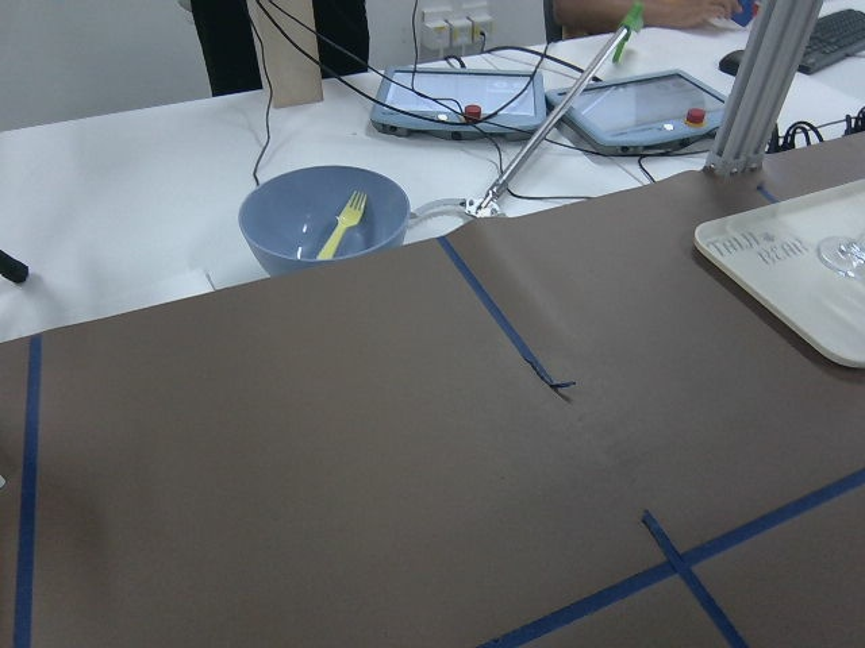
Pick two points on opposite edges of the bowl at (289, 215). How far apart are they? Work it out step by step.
Actual size ≈ 19.4 cm
Opposite edges: (243, 233), (404, 194)
Apparent size = √((404 - 243)² + (233 - 194)²) = 166 px
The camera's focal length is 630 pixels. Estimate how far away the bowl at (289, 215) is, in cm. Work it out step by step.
Depth = focal length · actual size / apparent size = 630 · 19.4 / 166 = 73.6 cm
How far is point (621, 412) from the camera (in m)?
0.510
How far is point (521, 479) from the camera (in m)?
0.463
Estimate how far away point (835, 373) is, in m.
0.543
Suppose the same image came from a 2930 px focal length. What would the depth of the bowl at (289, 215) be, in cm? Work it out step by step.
Depth = focal length · actual size / apparent size = 2930 · 19.4 / 166 = 342.4 cm
